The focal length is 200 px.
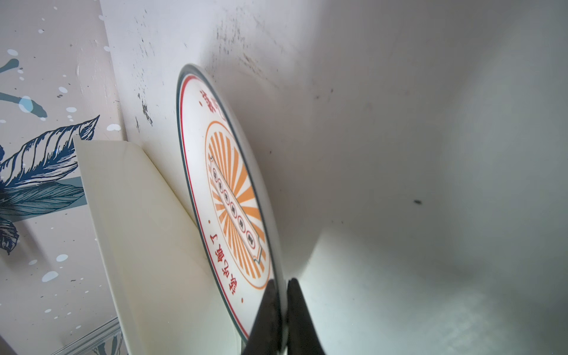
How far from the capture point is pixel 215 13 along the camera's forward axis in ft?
0.431

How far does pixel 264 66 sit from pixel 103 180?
0.258 m

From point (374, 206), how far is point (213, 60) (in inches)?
5.53

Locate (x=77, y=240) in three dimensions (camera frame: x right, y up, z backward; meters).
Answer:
(-0.584, -0.174, -0.566)

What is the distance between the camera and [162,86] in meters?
0.237

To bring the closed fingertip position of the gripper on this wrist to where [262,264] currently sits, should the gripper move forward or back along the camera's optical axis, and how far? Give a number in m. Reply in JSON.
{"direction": "forward", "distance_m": 0.036}

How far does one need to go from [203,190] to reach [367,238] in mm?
168

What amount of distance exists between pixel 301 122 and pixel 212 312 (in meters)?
0.174

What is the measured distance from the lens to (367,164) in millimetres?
81

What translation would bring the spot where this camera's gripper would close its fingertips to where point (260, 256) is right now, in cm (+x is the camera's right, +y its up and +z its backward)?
(-1.5, 0.1, -3.5)

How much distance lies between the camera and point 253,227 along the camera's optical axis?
0.429 ft

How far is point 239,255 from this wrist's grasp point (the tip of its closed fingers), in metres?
0.077

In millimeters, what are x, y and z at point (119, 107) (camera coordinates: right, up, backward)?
(-388, 150, -476)

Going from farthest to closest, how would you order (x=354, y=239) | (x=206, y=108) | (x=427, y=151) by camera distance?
(x=206, y=108) → (x=354, y=239) → (x=427, y=151)

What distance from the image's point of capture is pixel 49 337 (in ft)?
2.115

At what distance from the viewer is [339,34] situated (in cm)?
7.7

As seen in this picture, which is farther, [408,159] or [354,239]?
[354,239]

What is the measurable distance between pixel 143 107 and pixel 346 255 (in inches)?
14.38

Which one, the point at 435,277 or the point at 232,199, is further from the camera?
the point at 232,199

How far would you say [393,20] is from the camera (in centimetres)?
6.4

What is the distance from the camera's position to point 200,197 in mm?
212

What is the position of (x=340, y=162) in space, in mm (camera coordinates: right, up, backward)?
(26, 5, -90)

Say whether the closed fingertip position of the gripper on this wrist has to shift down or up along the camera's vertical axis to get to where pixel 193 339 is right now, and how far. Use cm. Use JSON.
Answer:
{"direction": "down", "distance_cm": 7.1}

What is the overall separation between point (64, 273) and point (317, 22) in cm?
88.8

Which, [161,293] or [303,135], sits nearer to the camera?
[303,135]

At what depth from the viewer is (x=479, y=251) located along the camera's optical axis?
2.46 inches

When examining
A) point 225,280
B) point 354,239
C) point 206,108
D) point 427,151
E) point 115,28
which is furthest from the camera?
point 115,28
